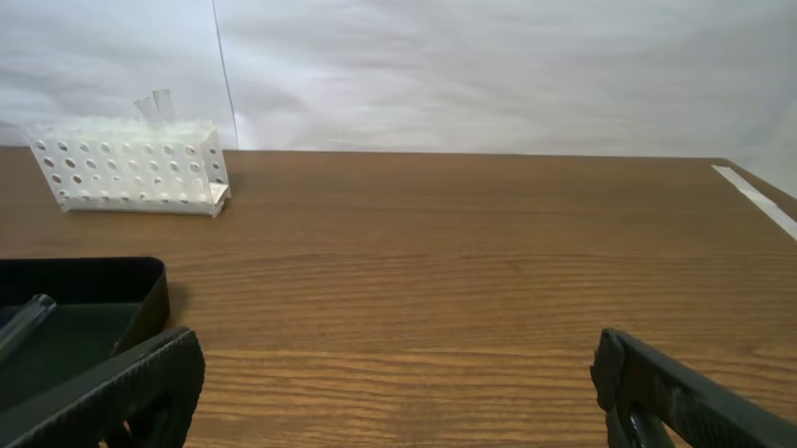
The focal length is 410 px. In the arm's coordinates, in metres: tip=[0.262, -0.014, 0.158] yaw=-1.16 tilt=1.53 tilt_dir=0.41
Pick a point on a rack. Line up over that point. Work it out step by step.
Rack: pixel (131, 167)
Spot straight below the gripper: below the picture
Error right in the picture ≈ -0.287 m
Error up in the picture ≈ 0.331 m
Picture right, in the arm's axes = (cos(yaw), sin(yaw)) = (cos(-1.16), sin(-1.16)) = (0.399, -0.917)
Picture up, in the arm's axes = (-sin(yaw), cos(yaw)) = (0.917, 0.399)
Move = error right × picture right + error up × picture up = -0.287 × (0.399, -0.917) + 0.331 × (0.917, 0.399) = (0.189, 0.395) m
Target = tip + move = (0.262, -0.014) + (0.189, 0.395) = (0.451, 0.381) m
Distance to move = √(0.189² + 0.395²) = 0.438 m
Lined up already (within 0.02 m)? 0.438 ≥ 0.02, so no
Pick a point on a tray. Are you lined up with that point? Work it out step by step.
Tray: pixel (86, 325)
Spot straight below the gripper: below the picture
Error right in the picture ≈ -0.244 m
Error up in the picture ≈ 0.163 m
Picture right, in the arm's axes = (cos(yaw), sin(yaw)) = (cos(-1.16), sin(-1.16)) = (0.399, -0.917)
Picture up, in the arm's axes = (-sin(yaw), cos(yaw)) = (0.917, 0.399)
Move = error right × picture right + error up × picture up = -0.244 × (0.399, -0.917) + 0.163 × (0.917, 0.399) = (0.052, 0.289) m
Target = tip + move = (0.262, -0.014) + (0.052, 0.289) = (0.314, 0.275) m
Distance to move = √(0.052² + 0.289²) = 0.294 m
Lined up (within 0.02 m)? 0.294 ≥ 0.02, so no
